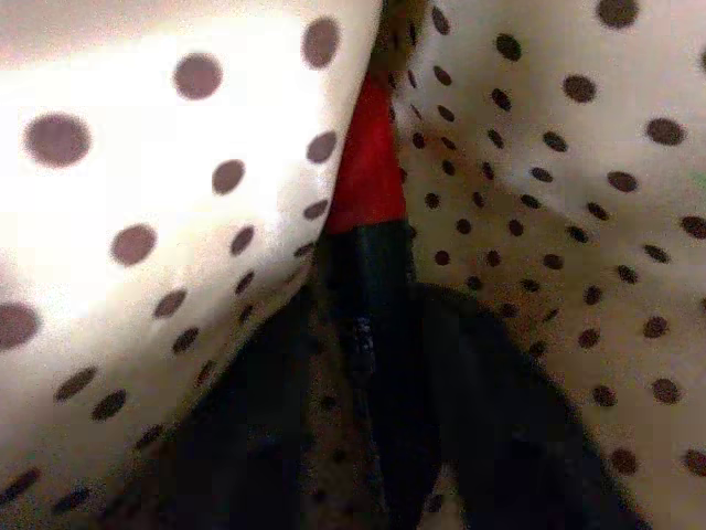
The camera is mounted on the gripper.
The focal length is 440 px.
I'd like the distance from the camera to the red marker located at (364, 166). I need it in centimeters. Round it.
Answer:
8 cm
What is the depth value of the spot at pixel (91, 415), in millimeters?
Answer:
62 mm
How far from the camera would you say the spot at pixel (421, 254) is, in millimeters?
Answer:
106 mm
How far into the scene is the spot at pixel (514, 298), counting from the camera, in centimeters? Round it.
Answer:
10 cm
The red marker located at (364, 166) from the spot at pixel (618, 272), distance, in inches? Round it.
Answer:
2 in
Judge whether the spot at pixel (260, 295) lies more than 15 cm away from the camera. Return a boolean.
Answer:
false
